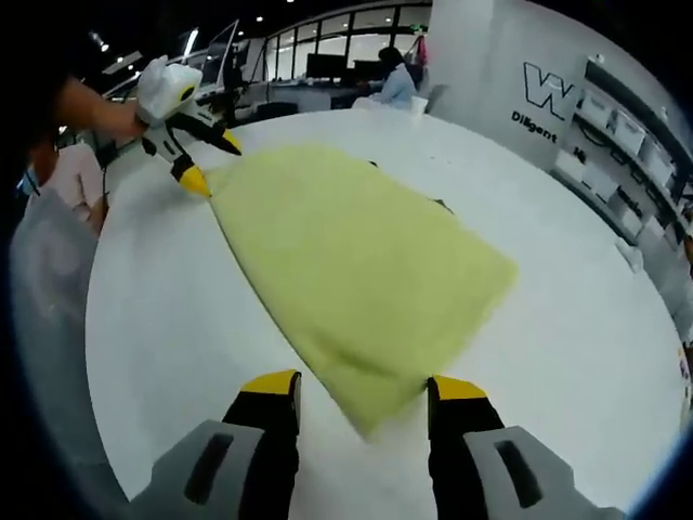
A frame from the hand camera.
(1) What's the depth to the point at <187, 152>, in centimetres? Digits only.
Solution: 36.6
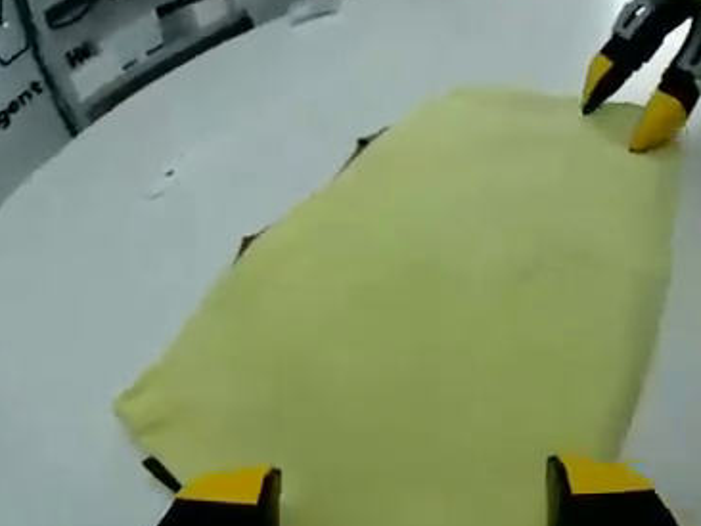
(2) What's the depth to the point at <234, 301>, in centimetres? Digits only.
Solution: 21.1
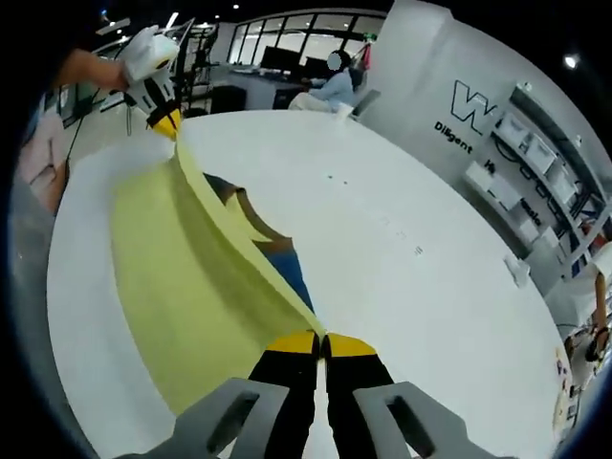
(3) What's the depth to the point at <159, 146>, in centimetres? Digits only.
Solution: 32.7
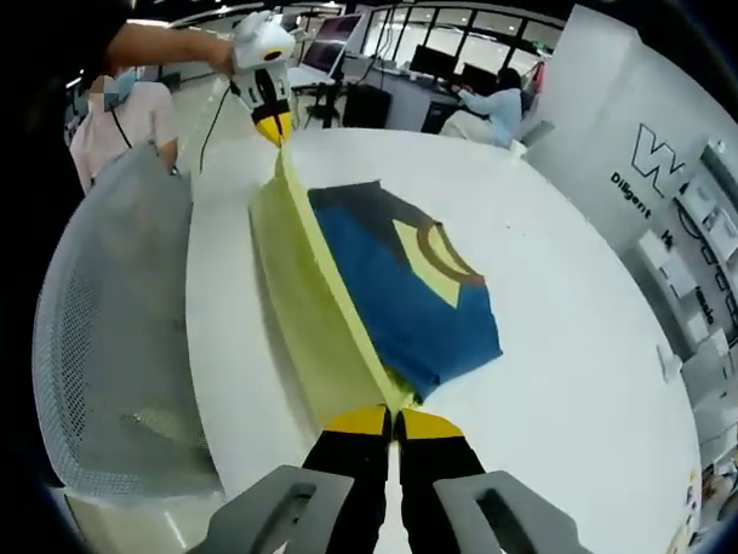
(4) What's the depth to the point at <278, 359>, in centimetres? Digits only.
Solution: 24.2
